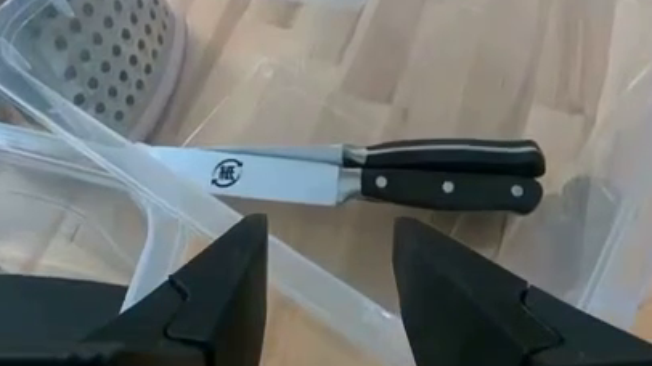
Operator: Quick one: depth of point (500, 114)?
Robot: 36.3 centimetres.
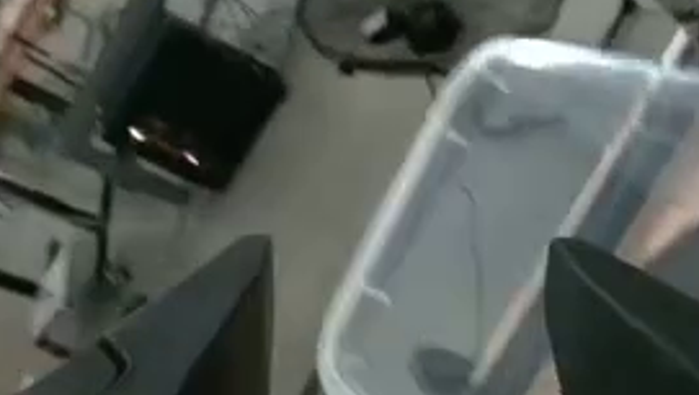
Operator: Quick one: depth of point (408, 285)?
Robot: 44.2 centimetres.
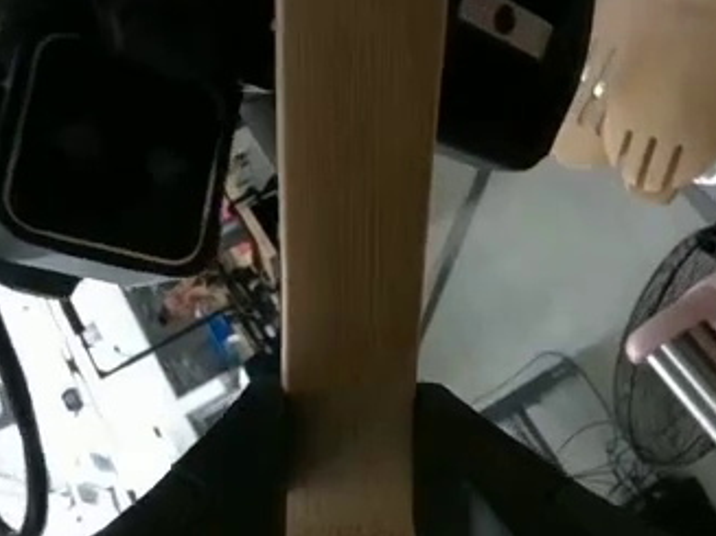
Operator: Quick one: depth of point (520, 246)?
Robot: 304.4 centimetres.
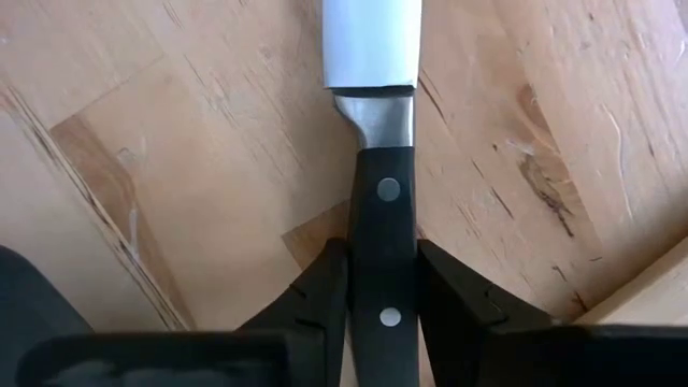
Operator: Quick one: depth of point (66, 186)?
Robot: 9.5 centimetres.
